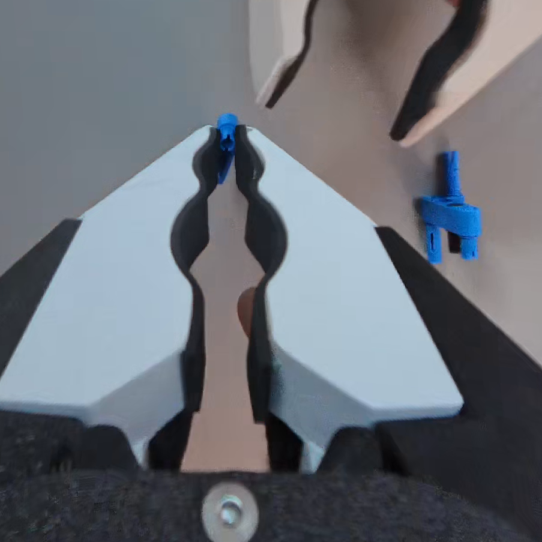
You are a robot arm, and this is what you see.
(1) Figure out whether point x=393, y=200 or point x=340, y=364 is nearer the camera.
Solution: point x=340, y=364
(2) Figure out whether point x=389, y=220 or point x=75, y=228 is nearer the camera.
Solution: point x=75, y=228
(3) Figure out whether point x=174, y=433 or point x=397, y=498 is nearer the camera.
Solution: point x=397, y=498
